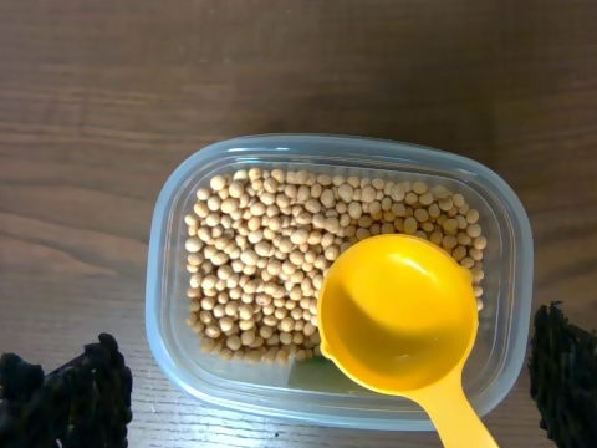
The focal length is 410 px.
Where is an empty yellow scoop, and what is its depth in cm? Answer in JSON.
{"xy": [401, 310], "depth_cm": 17.5}
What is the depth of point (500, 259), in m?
0.175
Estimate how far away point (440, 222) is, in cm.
18.8
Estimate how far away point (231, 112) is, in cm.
24.5
